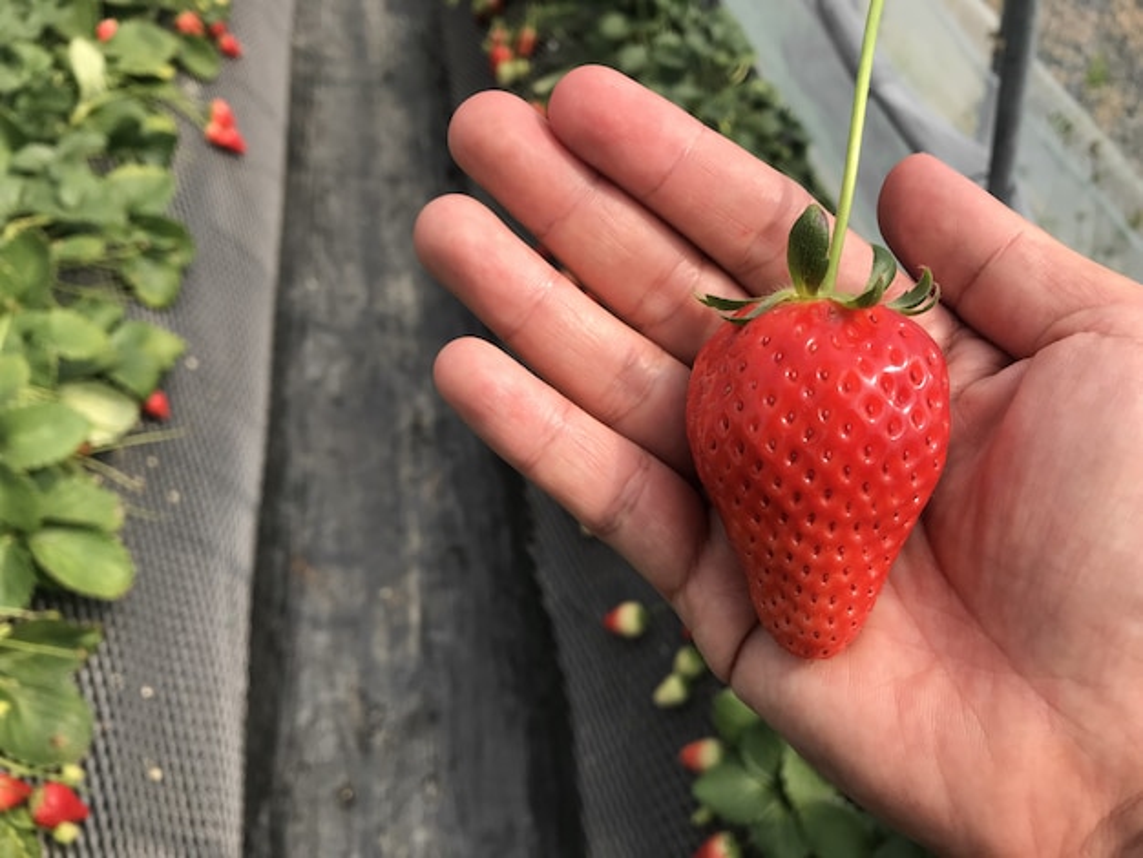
The strawberry calyx located at [820, 278] is how far from the camera? Reply in plain English.
Answer: Approximately 29.5 centimeters.
The red strawberry located at [818, 440] is how far from the camera? Reply in plain English.
Answer: Approximately 28.7 centimeters.
Point [13, 415] is how far from the camera? Reply in plain English.
Answer: Approximately 41.0 centimeters.
Point [890, 97] is how far from the camera? Reply in plain English.
Answer: Approximately 42.6 centimeters.
Point [535, 325] is how far from the camera? Reply in plain English.
Answer: Approximately 34.8 centimeters.
Point [1142, 83] is how far from the camera? Reply in plain English.
Answer: Approximately 37.7 centimeters.
Not the pixel distance, the real one: how far is the red strawberry located at [818, 440] from the strawberry calyx located at [820, 278]? Reply in plain English.
Answer: The distance is about 3.1 centimeters.
Q: distance between point [890, 97] and point [13, 415]? Reply in plain English.
Answer: Estimated: 24.4 centimeters.
